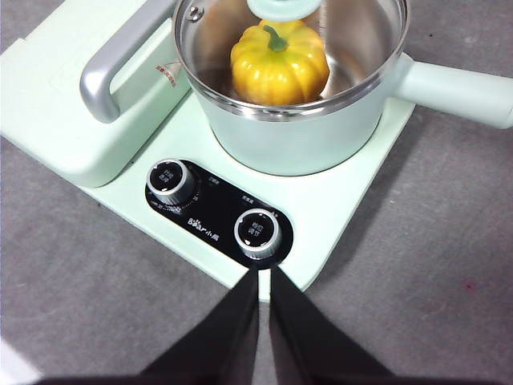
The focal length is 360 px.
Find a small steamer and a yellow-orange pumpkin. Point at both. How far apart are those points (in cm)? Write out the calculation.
Small steamer: at (304, 136), depth ≈ 24.0 cm
Yellow-orange pumpkin: at (280, 63), depth ≈ 28.1 cm
Gap in the image plane ≈ 6.4 cm
Depth gap = 28.1 - 24.0 = 4.1 cm
Straight-line distance = sqrt(gap in the image plane^2 + depth gap^2) = sqrt(6.4^2 + 4.1^2) = 7.6 cm
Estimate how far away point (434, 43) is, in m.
0.400
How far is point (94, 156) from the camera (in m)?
0.291
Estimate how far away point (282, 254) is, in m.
0.267
